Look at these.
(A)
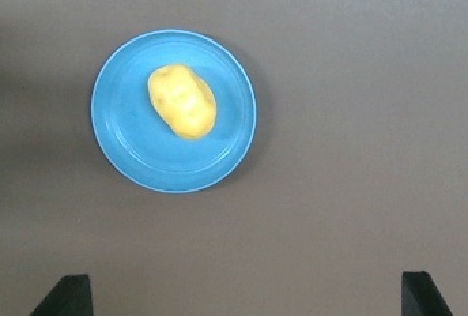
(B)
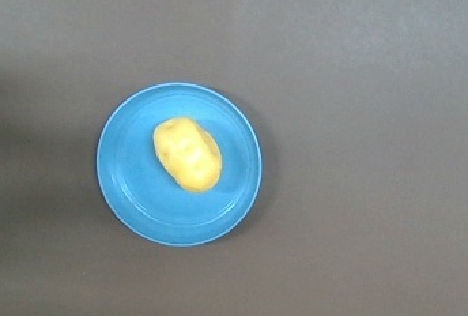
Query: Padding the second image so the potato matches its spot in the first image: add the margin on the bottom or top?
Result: bottom
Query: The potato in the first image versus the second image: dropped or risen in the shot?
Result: risen
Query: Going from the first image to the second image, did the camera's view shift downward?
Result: no
